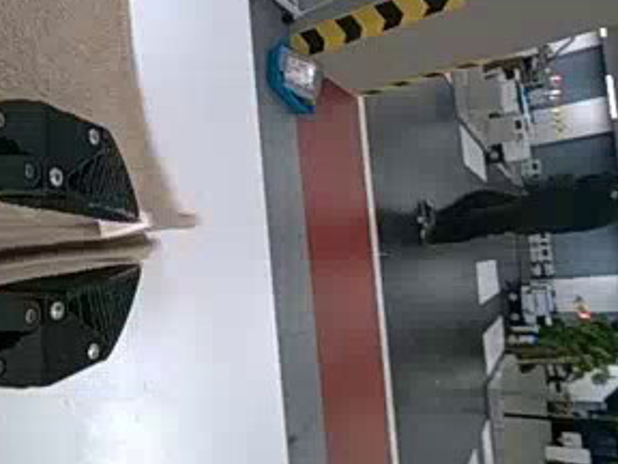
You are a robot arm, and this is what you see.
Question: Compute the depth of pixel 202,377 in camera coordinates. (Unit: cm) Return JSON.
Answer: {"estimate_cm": 35}

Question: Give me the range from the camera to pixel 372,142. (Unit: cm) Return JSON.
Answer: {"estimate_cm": 325}

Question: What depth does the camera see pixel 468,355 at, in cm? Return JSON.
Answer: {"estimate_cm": 522}

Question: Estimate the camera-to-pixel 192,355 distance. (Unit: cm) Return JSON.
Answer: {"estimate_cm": 34}

